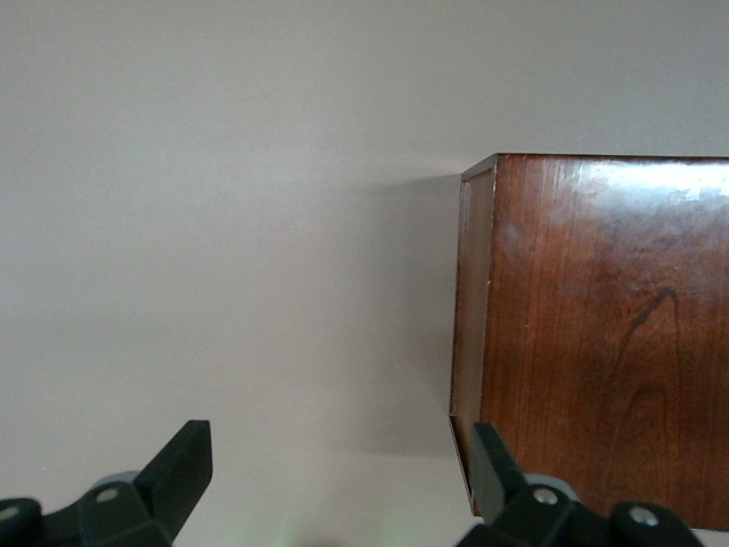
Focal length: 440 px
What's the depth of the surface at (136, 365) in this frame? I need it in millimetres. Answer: 660mm
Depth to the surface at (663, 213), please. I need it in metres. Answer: 0.375m
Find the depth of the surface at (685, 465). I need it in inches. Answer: 16.0in
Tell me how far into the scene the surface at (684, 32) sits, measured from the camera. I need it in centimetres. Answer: 54.2cm
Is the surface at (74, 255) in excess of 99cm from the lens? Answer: No
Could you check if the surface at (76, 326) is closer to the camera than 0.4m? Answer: No
